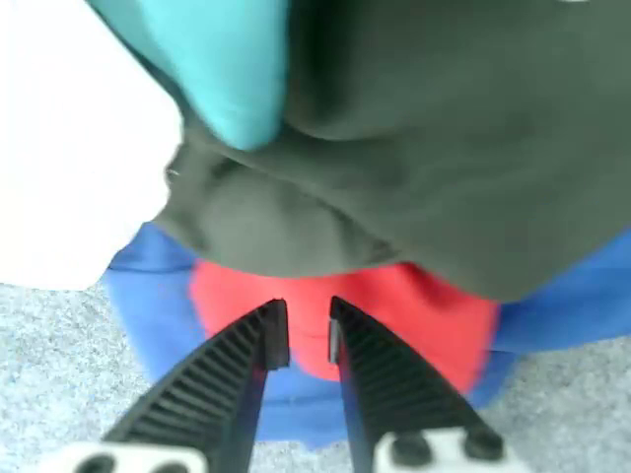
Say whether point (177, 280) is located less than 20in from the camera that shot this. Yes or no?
yes
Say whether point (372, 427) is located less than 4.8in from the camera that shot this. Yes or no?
yes
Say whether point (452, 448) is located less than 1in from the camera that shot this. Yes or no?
no
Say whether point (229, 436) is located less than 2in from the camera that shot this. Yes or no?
no
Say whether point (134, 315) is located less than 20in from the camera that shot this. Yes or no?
yes
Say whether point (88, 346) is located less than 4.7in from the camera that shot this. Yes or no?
no
